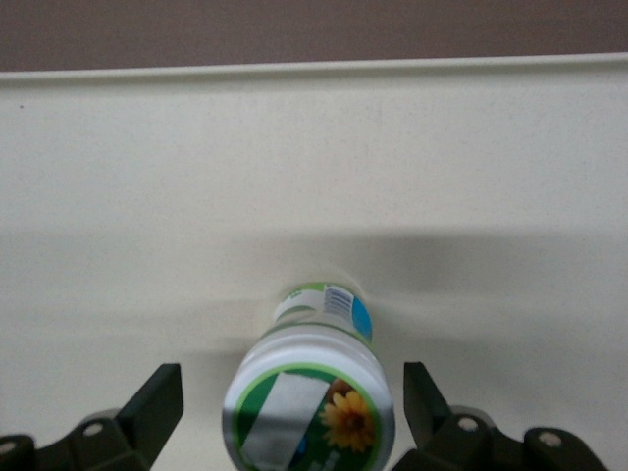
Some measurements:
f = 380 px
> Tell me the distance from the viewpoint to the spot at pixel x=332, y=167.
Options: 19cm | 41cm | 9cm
19cm
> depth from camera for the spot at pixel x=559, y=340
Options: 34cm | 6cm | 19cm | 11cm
19cm
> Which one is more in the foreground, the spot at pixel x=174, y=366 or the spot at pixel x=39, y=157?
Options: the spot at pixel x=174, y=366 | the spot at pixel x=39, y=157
the spot at pixel x=174, y=366
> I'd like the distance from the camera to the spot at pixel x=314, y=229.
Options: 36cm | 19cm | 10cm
19cm
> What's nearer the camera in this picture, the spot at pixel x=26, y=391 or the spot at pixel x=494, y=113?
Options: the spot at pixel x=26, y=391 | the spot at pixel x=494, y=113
the spot at pixel x=494, y=113
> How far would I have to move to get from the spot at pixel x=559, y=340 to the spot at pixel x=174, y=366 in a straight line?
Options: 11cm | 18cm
18cm
